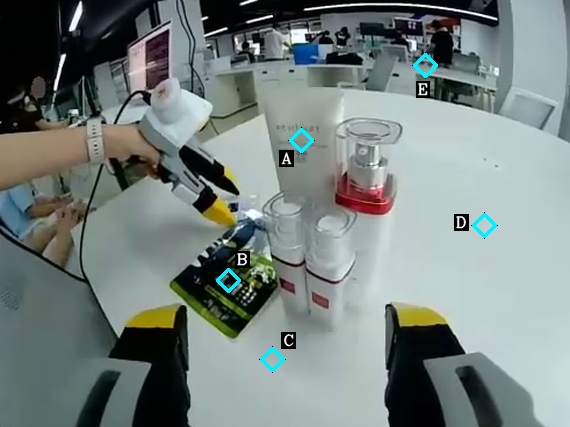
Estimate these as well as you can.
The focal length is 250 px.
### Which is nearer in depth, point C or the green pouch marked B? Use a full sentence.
When point C and the green pouch marked B are compared by distance to the camera, the closer is point C.

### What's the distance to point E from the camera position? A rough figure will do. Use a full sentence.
The camera's distance to point E comes out to 236 cm.

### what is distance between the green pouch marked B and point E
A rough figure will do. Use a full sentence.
The 3D distance between the green pouch marked B and point E comes to 342 cm.

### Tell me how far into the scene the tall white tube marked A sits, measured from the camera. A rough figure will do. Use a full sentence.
In this image, the depth of the tall white tube marked A is roughly 15 cm.

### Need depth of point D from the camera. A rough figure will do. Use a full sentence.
Point D sits 26 cm from the camera.

